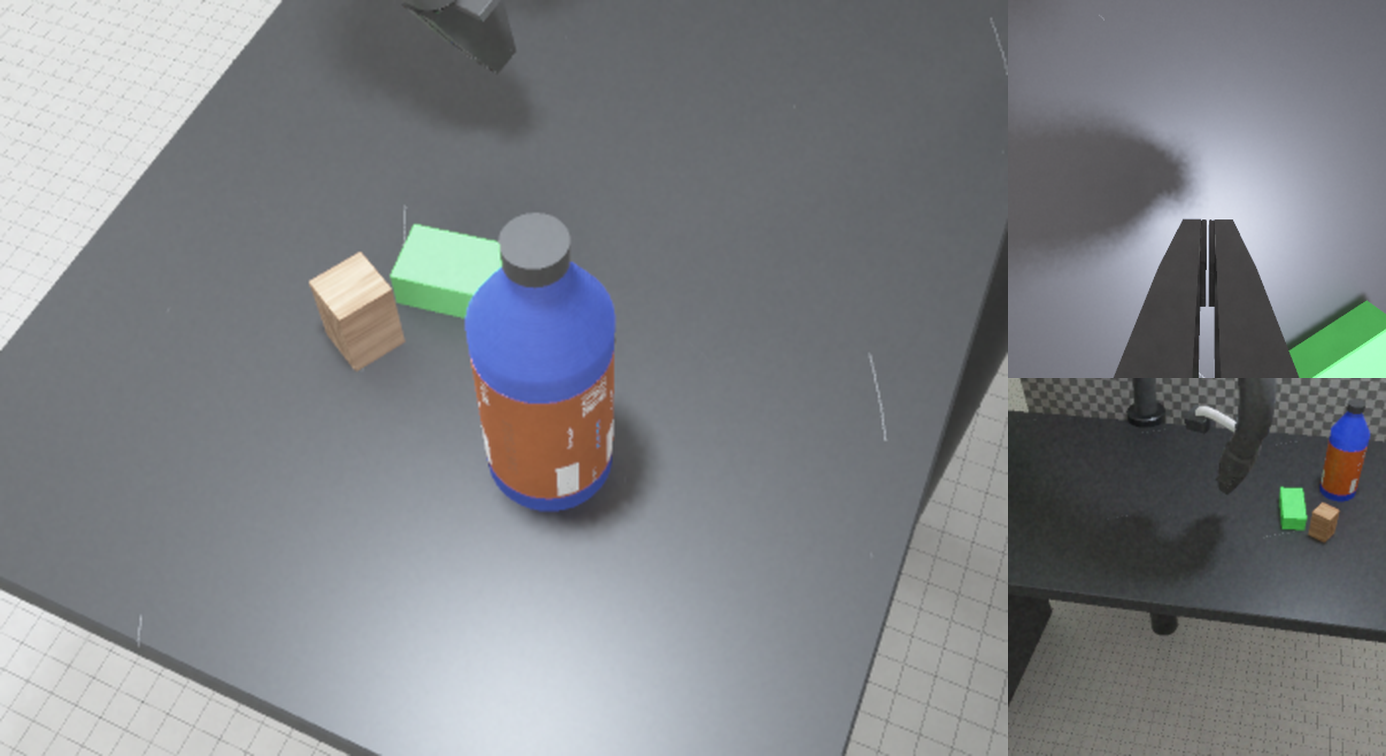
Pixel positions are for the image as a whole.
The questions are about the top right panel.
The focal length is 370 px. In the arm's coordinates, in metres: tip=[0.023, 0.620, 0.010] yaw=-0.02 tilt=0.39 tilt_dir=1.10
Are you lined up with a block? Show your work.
Block: pixel (1353, 373)
Where the gripper would land: (1185, 205)
Gap right in the image: about 0.085 m
Gap up in the image: about -0.084 m
Image right, in the arm's axes = (cos(yaw), sin(yaw)) = (cos(-0.02), sin(-0.02)) = (1.000, -0.020)
Image up, in the arm's axes = (-sin(yaw), cos(yaw)) = (0.020, 1.000)
Move = gap right * image right + gap up * image up = 0.085 * (1.000, -0.020) + (-0.084) * (0.020, 1.000) = (0.083, -0.086) m
New position = tip + move = (0.023, 0.620) + (0.083, -0.086) = (0.106, 0.534) m
Length of the move = sqrt(0.083^2 + (-0.086)^2) = 0.120 m
Lined up (within 0.02 m)? 0.120 >= 0.02, so no
